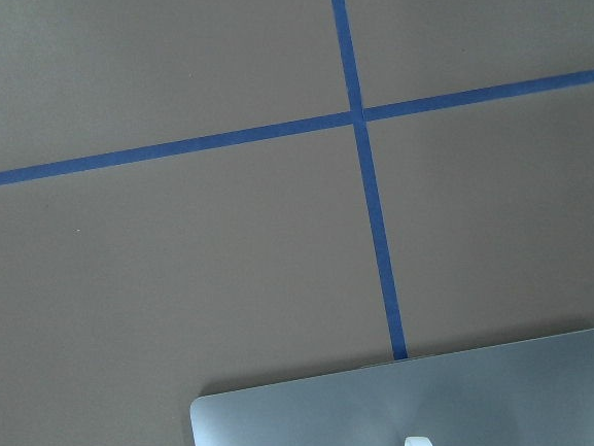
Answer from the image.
Input: Taking depth into account, what's the distance between pixel [142, 431] and pixel [441, 139]?
Output: 0.308 meters
Input: please estimate depth for pixel [100, 18]
Output: 0.371 meters
Input: Estimate the camera's range to pixel [504, 327].
Output: 0.344 meters
Input: What's the z-distance of pixel [176, 288] from the camera?
Output: 0.357 meters
